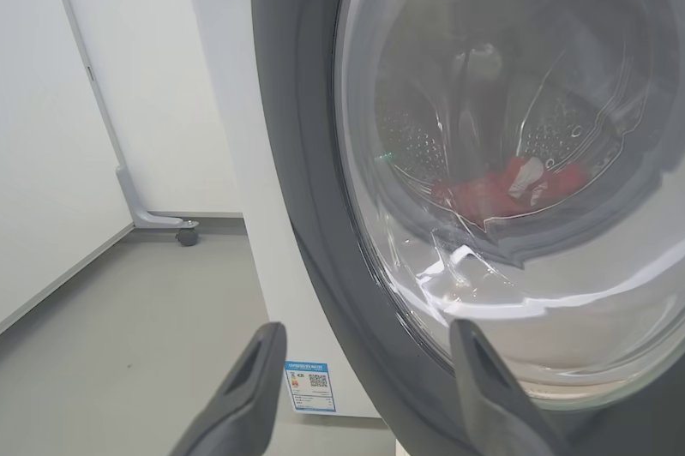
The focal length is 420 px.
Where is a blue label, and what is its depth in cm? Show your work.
Pixel: (309, 387)
Edge pixels: (289, 391), (331, 383)
Span in the image = √((331 - 289)² + (391 - 383)²) = 43 px
True span ≈ 6.1 cm
Depth = focal length × true span / span in the image = 420 × 6.1 / 43 = 59.6 cm
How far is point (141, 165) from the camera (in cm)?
104.1
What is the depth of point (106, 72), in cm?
92.2
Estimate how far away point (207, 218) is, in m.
1.112
